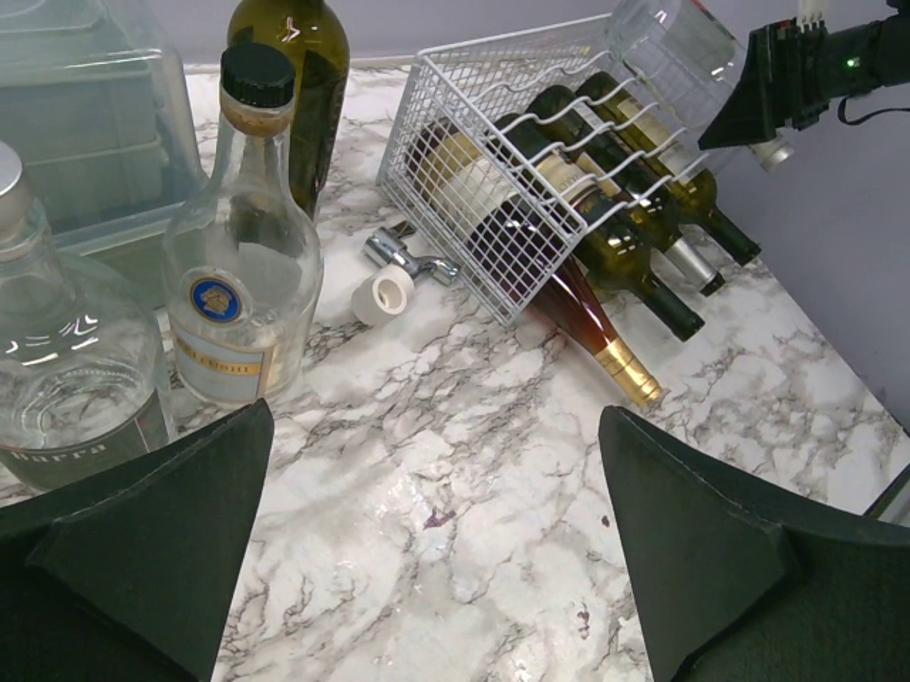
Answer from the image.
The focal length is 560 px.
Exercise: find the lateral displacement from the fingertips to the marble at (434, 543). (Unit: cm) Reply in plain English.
For the marble at (434, 543): 1.2cm left.
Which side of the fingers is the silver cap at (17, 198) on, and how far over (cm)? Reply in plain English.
It comes to 13.5cm left.
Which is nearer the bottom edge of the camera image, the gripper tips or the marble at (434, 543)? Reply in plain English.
The marble at (434, 543) is closer to the bottom edge than the gripper tips.
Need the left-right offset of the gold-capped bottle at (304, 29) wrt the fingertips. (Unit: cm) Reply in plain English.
8.3cm left, approximately.
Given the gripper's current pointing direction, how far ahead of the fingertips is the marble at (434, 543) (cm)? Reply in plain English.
7.0cm forward.
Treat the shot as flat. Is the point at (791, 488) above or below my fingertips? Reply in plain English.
In the shot, the point at (791, 488) is below the fingertips.
